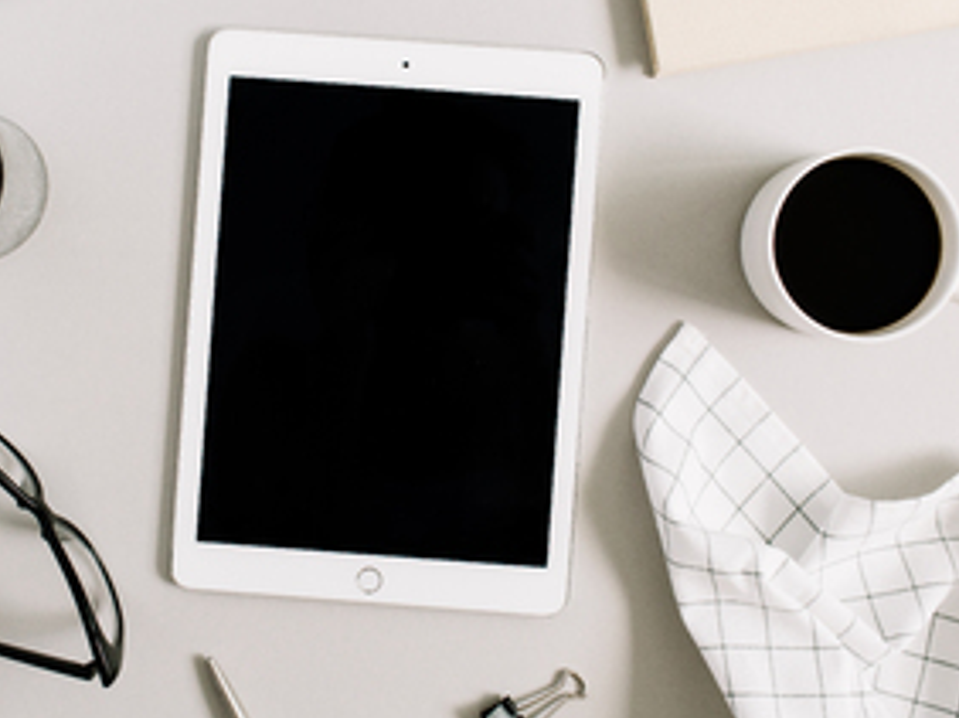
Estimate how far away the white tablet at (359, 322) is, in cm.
56.0
